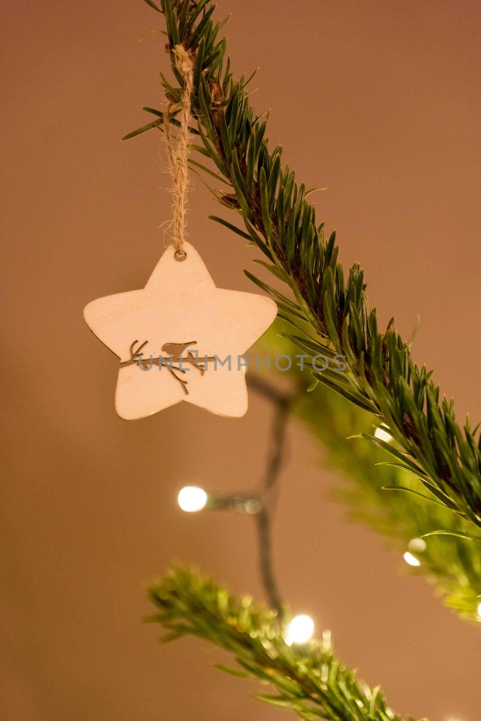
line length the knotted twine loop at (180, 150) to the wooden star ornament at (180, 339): 58 millimeters
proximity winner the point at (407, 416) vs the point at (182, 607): the point at (407, 416)
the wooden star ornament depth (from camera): 230 millimeters
